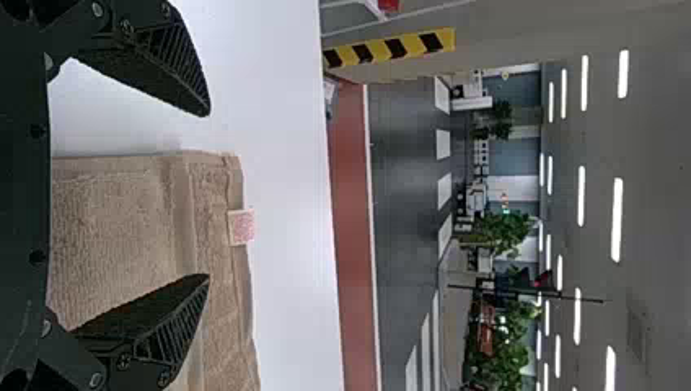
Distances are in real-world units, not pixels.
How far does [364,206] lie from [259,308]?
2648mm

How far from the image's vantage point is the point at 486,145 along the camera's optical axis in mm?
11875

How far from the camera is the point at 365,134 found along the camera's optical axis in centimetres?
299.9

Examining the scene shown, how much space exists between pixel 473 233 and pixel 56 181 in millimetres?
8748

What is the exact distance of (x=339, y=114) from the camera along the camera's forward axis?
2499mm

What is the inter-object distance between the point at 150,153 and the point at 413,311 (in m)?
4.719

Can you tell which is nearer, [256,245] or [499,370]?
[256,245]

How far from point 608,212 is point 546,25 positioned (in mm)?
5353

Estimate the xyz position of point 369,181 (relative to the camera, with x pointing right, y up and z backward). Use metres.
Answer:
(0.203, 0.107, -3.059)

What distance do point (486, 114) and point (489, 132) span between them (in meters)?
0.606

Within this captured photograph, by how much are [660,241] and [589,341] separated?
352.1 centimetres

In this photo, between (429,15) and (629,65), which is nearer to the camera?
(429,15)

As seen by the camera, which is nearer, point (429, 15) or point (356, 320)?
point (429, 15)

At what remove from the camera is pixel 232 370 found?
263 millimetres

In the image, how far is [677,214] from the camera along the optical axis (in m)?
3.568

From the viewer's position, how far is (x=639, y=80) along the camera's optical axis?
177.16 inches

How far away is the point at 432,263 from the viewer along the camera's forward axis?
592.4cm

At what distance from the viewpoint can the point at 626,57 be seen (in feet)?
16.135

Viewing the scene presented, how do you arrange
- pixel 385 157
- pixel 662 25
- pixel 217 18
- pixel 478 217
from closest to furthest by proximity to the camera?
1. pixel 217 18
2. pixel 662 25
3. pixel 385 157
4. pixel 478 217

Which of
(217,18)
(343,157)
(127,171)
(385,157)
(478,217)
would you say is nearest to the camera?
(127,171)

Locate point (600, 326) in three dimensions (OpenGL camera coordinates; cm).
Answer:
(429.3, -223.8, -588.3)

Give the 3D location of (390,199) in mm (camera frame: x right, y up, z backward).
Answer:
(462, -58, -3662)

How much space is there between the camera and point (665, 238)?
149.28 inches
